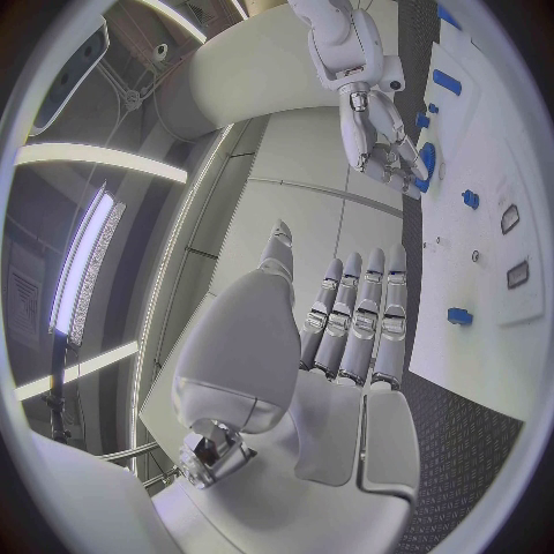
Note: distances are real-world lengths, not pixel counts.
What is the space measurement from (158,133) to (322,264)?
2.297 meters

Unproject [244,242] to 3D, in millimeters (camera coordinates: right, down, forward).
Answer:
(-277, -222, 1176)

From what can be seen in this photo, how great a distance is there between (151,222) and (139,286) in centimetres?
68.8

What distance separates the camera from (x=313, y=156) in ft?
3.587

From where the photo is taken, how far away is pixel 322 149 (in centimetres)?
107.7

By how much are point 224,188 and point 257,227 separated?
3.806ft

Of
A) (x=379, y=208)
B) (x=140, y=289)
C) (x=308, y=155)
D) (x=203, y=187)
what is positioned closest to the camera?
(x=379, y=208)

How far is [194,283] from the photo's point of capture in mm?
1851

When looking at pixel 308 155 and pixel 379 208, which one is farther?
pixel 308 155

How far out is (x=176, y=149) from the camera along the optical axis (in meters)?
1.574

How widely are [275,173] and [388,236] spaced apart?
932mm

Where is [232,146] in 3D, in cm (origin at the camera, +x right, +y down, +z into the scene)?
(-72.9, -163.6, 202.2)

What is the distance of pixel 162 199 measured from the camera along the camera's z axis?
1.619 metres

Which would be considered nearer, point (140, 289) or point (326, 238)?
point (326, 238)

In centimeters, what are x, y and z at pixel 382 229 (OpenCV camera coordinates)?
(66.9, -26.1, 87.6)

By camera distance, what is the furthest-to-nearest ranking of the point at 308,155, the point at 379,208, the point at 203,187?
the point at 203,187 → the point at 308,155 → the point at 379,208

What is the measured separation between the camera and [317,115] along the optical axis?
1133 millimetres

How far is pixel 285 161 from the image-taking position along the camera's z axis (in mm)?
1166

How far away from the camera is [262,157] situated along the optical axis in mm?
1245

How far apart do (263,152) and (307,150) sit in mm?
404

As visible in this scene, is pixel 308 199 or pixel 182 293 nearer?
pixel 308 199

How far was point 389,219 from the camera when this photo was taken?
2.846 feet

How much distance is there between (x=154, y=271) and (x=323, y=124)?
216.7cm
